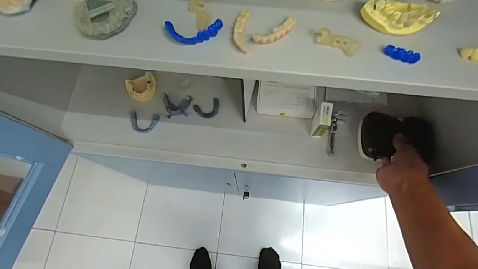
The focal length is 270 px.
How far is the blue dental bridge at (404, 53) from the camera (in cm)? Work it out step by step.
Opposite edges: (383, 49), (420, 59)
Real size across the line of sight ≈ 3.7 cm
Size in the image = √((420 - 383)² + (59 - 49)²) = 38 px
Distance from the camera = focal length · real size / size in the image = 270 · 3.7 / 38 = 26.3 cm
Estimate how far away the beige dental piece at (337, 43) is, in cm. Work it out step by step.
Opposite edges: (313, 31), (357, 50)
Real size across the line of sight ≈ 4.7 cm
Size in the image = √((357 - 313)² + (50 - 31)²) = 48 px
Distance from the camera = focal length · real size / size in the image = 270 · 4.7 / 48 = 26.4 cm
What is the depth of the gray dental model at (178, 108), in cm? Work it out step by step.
Opposite edges: (163, 99), (192, 99)
Real size across the line of sight ≈ 7.5 cm
Size in the image = 192 - 163 = 29 px
Distance from the camera = focal length · real size / size in the image = 270 · 7.5 / 29 = 69.8 cm
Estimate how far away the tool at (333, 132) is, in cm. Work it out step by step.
Opposite edges: (339, 111), (331, 155)
Real size across the line of sight ≈ 10.9 cm
Size in the image = √((339 - 331)² + (155 - 111)²) = 45 px
Distance from the camera = focal length · real size / size in the image = 270 · 10.9 / 45 = 65.4 cm
